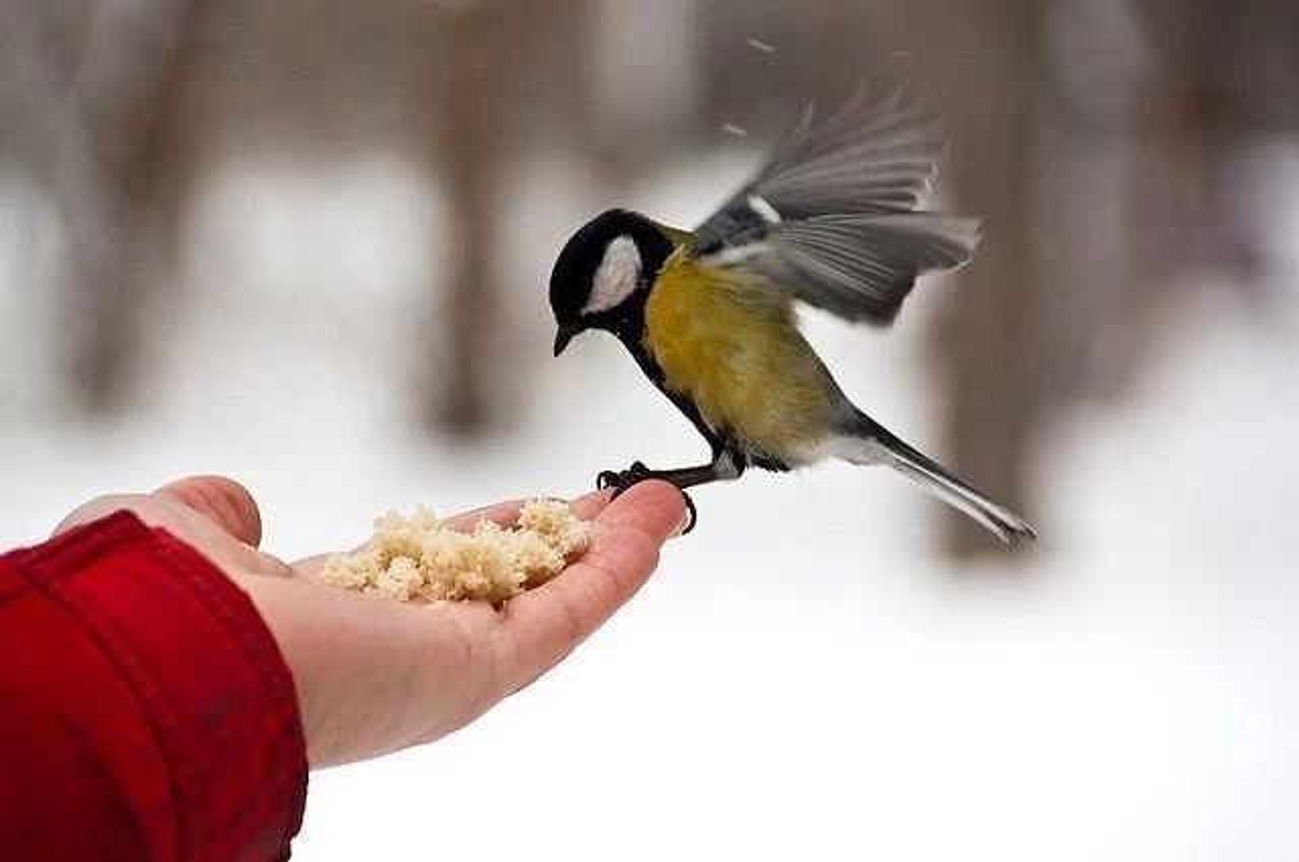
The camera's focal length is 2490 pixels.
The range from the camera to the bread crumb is 56 cm.
